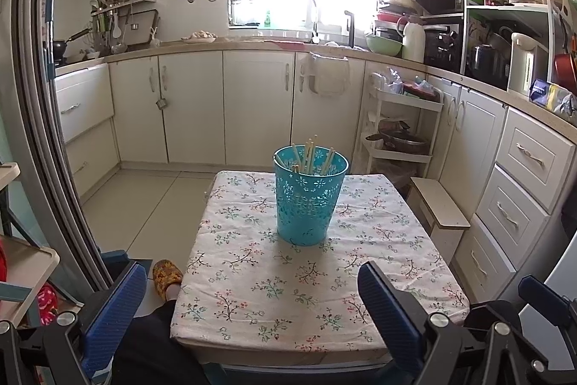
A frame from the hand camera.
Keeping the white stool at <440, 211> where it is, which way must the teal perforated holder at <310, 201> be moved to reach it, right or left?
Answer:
Right.
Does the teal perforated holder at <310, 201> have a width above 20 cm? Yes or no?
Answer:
No.
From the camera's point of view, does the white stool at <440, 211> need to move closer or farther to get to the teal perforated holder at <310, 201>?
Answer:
Closer.
